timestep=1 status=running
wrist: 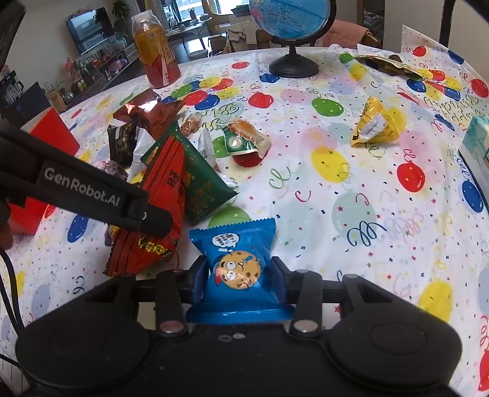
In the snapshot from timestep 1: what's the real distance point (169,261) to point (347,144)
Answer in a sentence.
Going straight from point (169,261) to point (347,144) covers 22 cm.
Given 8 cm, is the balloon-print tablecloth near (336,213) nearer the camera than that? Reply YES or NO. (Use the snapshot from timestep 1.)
NO
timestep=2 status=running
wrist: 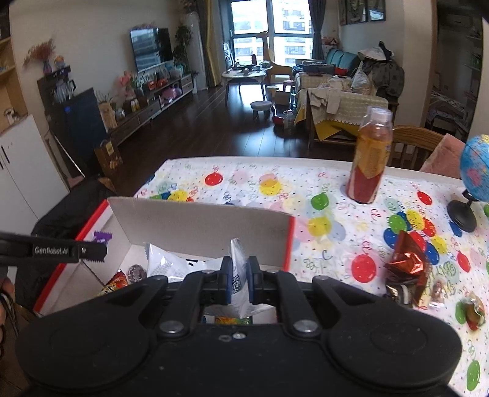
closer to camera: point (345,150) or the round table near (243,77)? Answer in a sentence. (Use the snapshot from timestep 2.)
Between the round table near (243,77) and point (345,150), the nearer to the camera turns out to be point (345,150).
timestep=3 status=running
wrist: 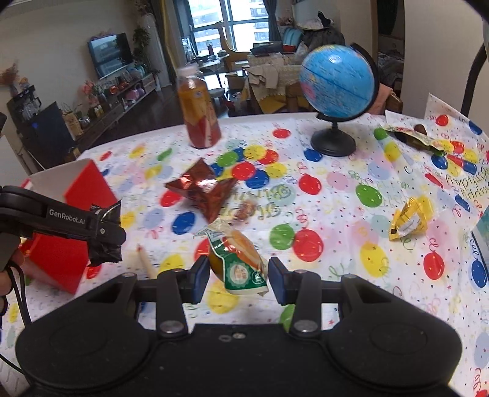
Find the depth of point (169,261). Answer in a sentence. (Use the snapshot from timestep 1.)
Point (169,261) lies at roughly 19 cm from the camera.
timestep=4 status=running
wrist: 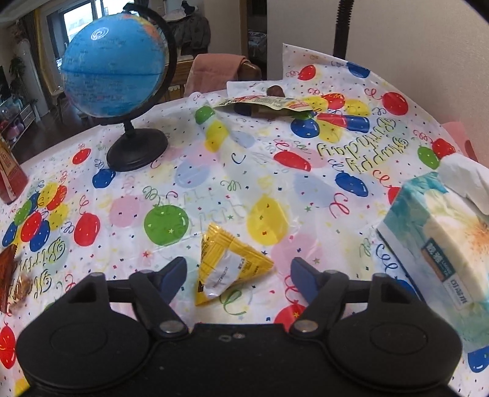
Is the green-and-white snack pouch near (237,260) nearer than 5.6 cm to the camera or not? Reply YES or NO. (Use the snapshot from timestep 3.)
NO
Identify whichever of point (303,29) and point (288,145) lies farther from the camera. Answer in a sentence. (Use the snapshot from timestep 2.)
Comparing how far point (303,29) and point (288,145) are from the camera, the farther is point (303,29).
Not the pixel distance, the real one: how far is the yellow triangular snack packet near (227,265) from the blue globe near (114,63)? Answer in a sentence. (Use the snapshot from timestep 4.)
In the real scene, the yellow triangular snack packet near (227,265) and the blue globe near (114,63) are separated by 21 cm, point to point.
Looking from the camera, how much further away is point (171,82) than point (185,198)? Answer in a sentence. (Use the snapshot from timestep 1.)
The additional distance from the camera to point (171,82), beyond point (185,198), is 23 cm.
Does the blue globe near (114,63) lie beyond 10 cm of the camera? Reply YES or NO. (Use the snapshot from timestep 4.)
YES
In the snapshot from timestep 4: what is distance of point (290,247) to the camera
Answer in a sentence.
Point (290,247) sits 18 cm from the camera.
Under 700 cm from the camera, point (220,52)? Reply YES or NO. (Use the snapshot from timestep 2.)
YES
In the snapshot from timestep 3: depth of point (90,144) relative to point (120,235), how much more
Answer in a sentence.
Relative to point (120,235), point (90,144) is further back by 201 cm.
